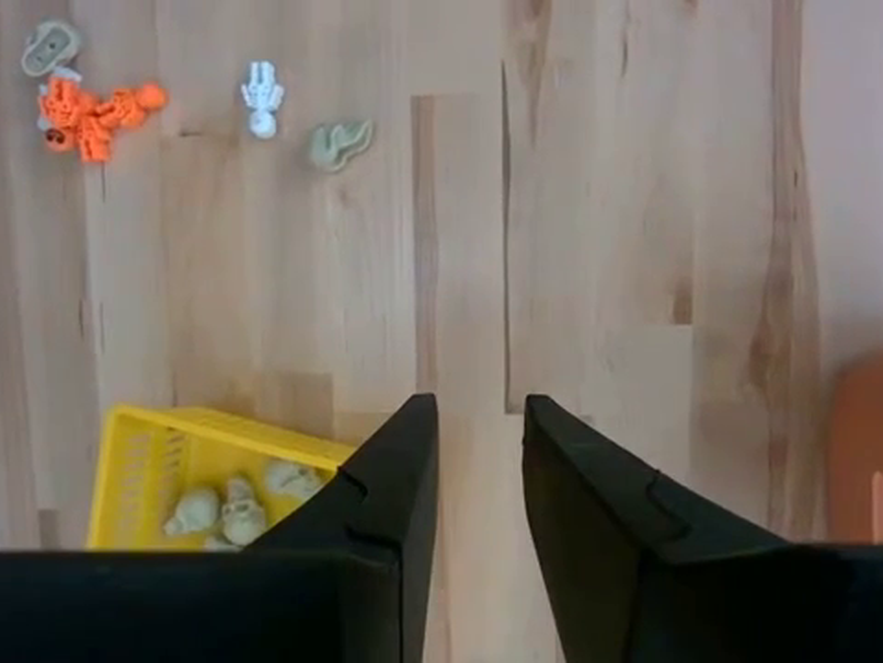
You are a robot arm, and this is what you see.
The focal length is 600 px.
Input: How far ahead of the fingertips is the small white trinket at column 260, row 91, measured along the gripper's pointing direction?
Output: About 21.4cm
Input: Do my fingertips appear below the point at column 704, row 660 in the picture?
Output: No
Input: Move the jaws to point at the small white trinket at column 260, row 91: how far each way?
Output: 9.4cm left, 6.1cm up
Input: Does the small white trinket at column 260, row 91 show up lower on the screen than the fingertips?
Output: No
